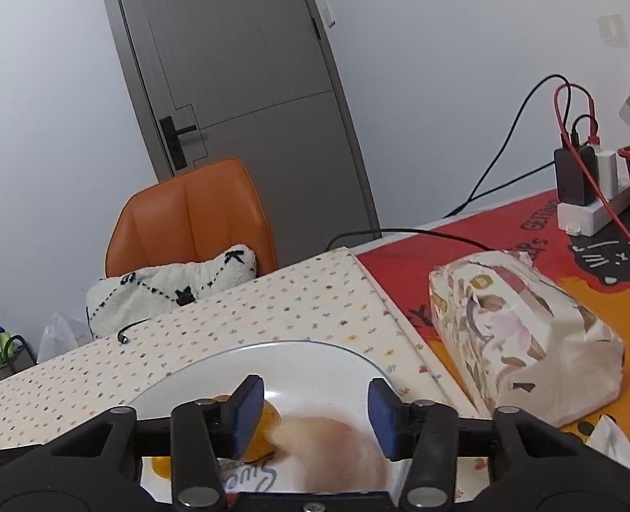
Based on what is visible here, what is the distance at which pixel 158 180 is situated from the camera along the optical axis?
154.9 cm

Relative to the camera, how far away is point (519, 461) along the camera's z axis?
0.060 metres

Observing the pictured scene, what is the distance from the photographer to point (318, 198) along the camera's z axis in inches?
68.57

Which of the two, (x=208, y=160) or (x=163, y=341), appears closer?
(x=163, y=341)

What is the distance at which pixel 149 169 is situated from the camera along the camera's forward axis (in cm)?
153.5

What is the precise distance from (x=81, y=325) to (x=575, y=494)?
70.54 inches

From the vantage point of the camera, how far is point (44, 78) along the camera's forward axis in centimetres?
128.9

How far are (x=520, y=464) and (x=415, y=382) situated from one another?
185 millimetres

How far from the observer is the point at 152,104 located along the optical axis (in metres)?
1.451

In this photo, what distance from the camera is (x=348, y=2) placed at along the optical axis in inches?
47.31

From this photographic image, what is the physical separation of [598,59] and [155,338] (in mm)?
776

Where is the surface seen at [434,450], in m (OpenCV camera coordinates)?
(0.025, 0.039, 0.069)

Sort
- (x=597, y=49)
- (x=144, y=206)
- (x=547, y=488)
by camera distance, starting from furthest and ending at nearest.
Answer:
(x=144, y=206) → (x=597, y=49) → (x=547, y=488)

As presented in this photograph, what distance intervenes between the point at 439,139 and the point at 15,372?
2003 millimetres

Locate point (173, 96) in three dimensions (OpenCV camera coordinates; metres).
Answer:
(-0.588, -0.681, 1.468)

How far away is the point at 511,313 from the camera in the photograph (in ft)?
0.604

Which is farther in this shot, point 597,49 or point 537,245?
point 597,49

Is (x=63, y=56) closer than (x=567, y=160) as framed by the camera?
No

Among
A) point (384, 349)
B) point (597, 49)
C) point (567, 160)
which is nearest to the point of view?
point (384, 349)

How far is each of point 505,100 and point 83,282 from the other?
1760mm

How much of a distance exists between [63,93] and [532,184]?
69.58 inches

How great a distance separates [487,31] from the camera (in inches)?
26.46

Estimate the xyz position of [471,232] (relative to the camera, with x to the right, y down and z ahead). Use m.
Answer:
(0.196, -0.032, 0.459)
